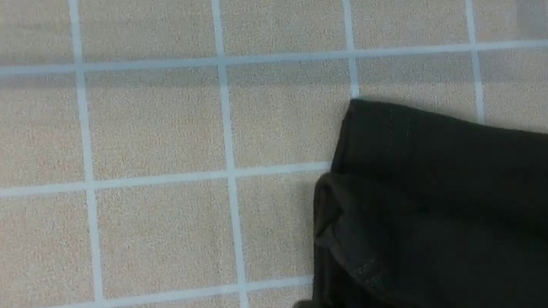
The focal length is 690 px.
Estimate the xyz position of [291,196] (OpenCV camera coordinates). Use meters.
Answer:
(0.006, 0.014, 0.232)

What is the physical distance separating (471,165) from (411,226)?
3.1 cm

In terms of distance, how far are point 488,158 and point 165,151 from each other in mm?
113

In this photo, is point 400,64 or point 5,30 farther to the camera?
point 400,64

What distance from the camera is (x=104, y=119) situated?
22.2 centimetres

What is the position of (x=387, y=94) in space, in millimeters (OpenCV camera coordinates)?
(40, -21, 244)

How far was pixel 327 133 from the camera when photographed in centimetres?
23.7

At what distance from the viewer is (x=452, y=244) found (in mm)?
239

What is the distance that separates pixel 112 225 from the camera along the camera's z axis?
218 mm

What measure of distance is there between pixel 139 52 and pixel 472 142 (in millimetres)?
119

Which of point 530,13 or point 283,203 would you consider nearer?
point 283,203

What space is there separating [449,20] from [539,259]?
91mm

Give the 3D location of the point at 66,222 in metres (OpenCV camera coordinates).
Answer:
(-0.065, 0.022, 0.216)

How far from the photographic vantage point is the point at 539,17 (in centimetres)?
26.0

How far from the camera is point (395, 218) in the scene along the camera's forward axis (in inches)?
9.27

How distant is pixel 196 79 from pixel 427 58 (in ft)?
0.273

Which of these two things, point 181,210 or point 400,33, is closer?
point 181,210

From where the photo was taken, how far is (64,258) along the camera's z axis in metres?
0.214

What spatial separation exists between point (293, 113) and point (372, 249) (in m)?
0.053

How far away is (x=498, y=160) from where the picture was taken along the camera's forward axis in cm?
24.5

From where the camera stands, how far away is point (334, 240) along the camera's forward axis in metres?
0.229
